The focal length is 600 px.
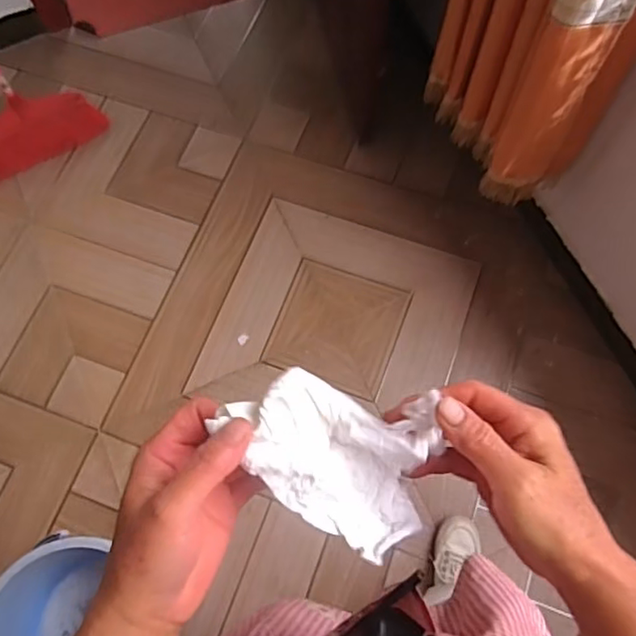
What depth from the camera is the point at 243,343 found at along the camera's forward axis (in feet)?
4.722

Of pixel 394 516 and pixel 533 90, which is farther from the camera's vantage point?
pixel 533 90

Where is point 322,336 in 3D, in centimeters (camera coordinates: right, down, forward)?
(1.1, 4.4, 144.4)

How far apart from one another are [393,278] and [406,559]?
64.4cm

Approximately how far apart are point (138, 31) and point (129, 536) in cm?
181.9

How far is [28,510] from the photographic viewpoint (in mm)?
1322

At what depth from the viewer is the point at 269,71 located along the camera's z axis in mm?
1736

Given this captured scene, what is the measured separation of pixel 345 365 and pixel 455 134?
582mm

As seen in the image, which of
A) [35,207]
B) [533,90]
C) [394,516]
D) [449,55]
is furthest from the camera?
[35,207]

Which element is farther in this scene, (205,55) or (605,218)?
(205,55)

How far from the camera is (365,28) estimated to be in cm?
130.3

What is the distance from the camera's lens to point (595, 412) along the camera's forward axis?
4.425 ft

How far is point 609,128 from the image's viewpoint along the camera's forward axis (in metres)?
1.148

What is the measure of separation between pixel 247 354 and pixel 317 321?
0.188m

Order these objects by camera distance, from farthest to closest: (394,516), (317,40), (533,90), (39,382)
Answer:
(317,40) → (39,382) → (533,90) → (394,516)

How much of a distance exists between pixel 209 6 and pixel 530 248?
1199mm

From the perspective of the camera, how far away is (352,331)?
1.441 metres

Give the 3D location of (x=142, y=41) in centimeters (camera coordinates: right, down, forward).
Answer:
(-52.5, -82.4, 178.2)

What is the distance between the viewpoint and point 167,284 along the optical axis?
1483 mm

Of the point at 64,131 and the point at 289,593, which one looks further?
the point at 64,131

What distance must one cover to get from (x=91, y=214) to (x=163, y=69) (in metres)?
0.534

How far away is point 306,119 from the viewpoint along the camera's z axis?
5.359 ft

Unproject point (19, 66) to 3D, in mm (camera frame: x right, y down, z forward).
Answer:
(-841, -709, 1685)
